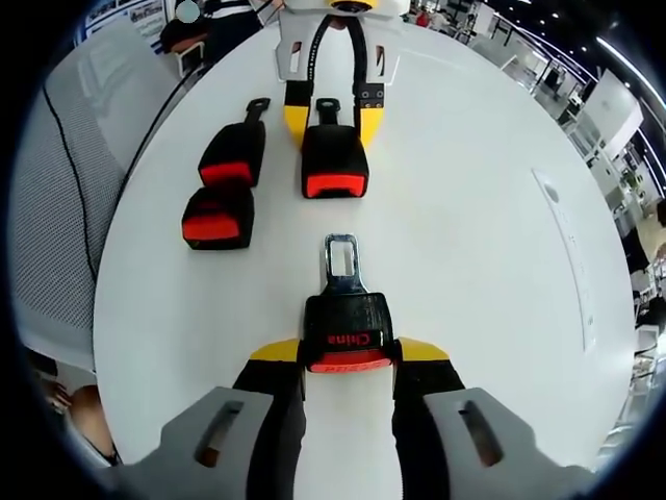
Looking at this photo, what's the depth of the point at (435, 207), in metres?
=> about 0.187 metres
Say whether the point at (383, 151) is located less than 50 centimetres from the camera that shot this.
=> yes
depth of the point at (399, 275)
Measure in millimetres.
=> about 156 millimetres
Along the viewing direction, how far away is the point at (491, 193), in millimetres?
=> about 209 millimetres
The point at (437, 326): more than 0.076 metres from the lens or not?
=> yes
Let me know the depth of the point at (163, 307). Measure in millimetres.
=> about 125 millimetres
